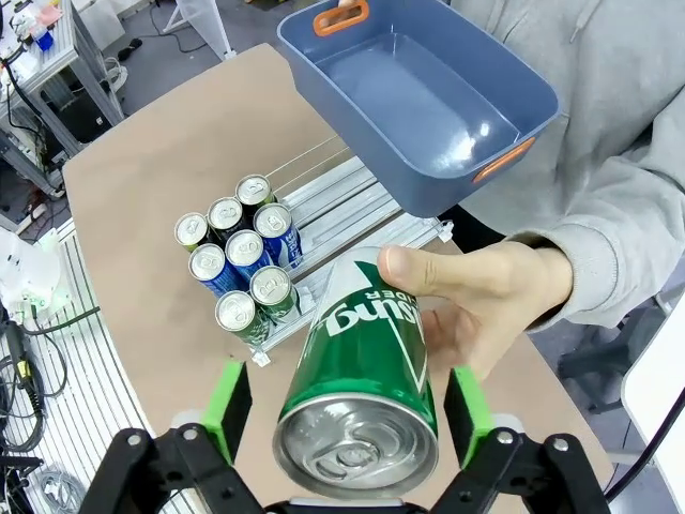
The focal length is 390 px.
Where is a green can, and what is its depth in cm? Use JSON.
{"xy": [239, 316], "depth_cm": 46.2}
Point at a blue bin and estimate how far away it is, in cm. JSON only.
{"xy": [426, 96], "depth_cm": 43.2}
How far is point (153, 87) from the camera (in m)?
1.96
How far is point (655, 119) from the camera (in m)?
0.31
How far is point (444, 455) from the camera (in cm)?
52.0
